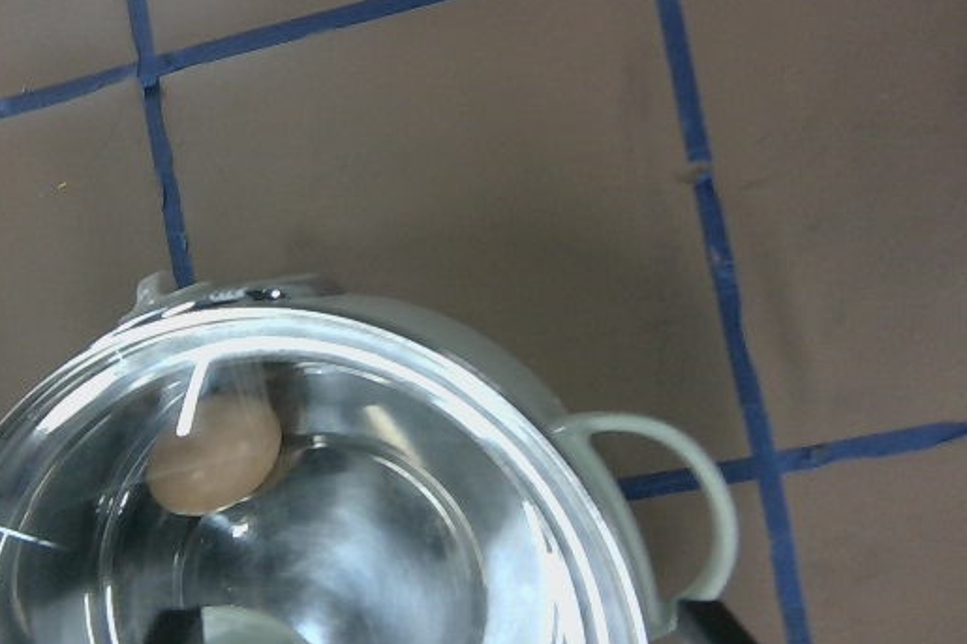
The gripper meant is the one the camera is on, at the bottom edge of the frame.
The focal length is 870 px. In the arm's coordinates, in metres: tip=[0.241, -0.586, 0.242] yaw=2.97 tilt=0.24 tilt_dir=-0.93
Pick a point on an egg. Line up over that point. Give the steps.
Egg: at (205, 468)
Where the gripper would land: (487, 496)
Offset right in the image: about -0.110 m
Offset up in the image: about 0.012 m
Image right, in the arm's axes = (cos(yaw), sin(yaw)) = (cos(2.97), sin(2.97)) = (-0.985, 0.171)
Image up, in the arm's axes = (-sin(yaw), cos(yaw)) = (-0.171, -0.985)
Move = offset right * image right + offset up * image up = -0.110 * (-0.985, 0.171) + 0.012 * (-0.171, -0.985) = (0.106, -0.031) m
New position = tip + move = (0.241, -0.586) + (0.106, -0.031) = (0.347, -0.617) m
Length of the move = sqrt(0.106^2 + (-0.031)^2) = 0.110 m
Lined up to begin with (within 0.02 m)? 0.110 >= 0.02, so no
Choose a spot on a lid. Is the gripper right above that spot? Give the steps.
Lid: at (301, 468)
Where the gripper would land: (487, 496)
Offset right in the image: about -0.077 m
Offset up in the image: about 0.010 m
Image right, in the arm's axes = (cos(yaw), sin(yaw)) = (cos(2.97), sin(2.97)) = (-0.985, 0.171)
Image up, in the arm's axes = (-sin(yaw), cos(yaw)) = (-0.171, -0.985)
Move = offset right * image right + offset up * image up = -0.077 * (-0.985, 0.171) + 0.010 * (-0.171, -0.985) = (0.074, -0.023) m
New position = tip + move = (0.241, -0.586) + (0.074, -0.023) = (0.315, -0.609) m
Length of the move = sqrt(0.074^2 + (-0.023)^2) = 0.077 m
Lined up (within 0.02 m)? 0.077 >= 0.02, so no
